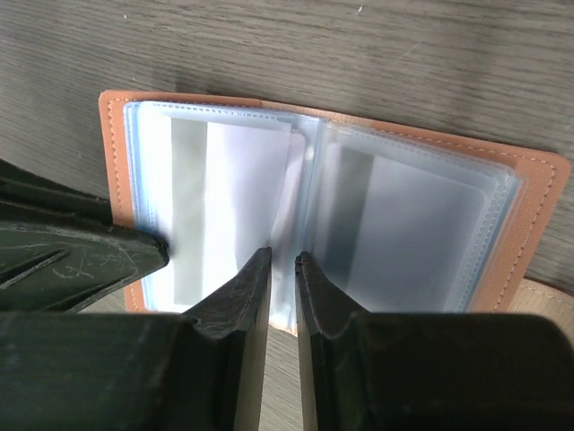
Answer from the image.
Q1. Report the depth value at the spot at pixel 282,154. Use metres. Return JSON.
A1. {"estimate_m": 0.125}

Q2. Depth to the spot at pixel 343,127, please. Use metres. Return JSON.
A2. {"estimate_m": 0.122}

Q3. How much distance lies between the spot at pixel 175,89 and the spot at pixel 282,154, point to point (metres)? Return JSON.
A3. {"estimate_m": 0.066}

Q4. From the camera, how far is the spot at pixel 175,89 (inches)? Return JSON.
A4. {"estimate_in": 6.1}

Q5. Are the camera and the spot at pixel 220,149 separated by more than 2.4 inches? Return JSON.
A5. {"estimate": true}

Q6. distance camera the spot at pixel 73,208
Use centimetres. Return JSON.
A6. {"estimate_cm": 14.2}

